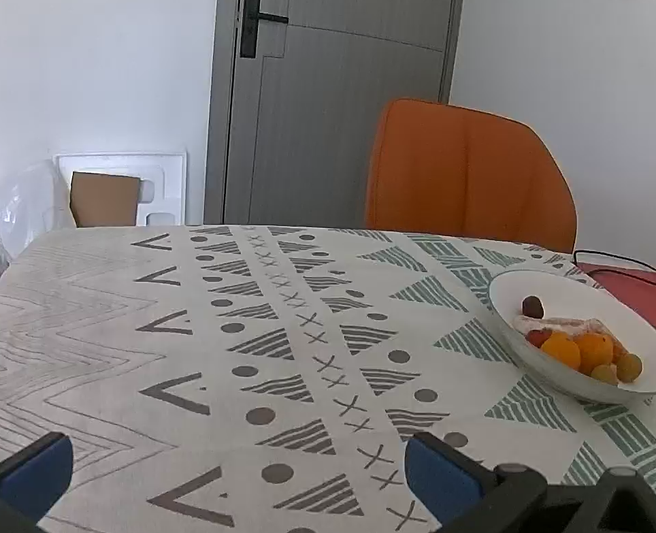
Q: depth from camera for the surface at (150,135)
(Unit: inches)
A: 64.1 inches
Q: Is the surface at (33,90) less than 100 inches out from the lens?
A: yes
Q: What is the distance between the surface at (316,425) and the surface at (637,521), measured point to point, in inches?
A: 10.0 inches
Q: Is the surface at (637,521) more than 2 inches from where the picture was taken?
A: yes
Q: How far does the surface at (453,276) lie from the point of view of this shot, in inches?
A: 21.6 inches
Q: How far from the camera would you say the surface at (329,11) is, in inches?
A: 63.6 inches
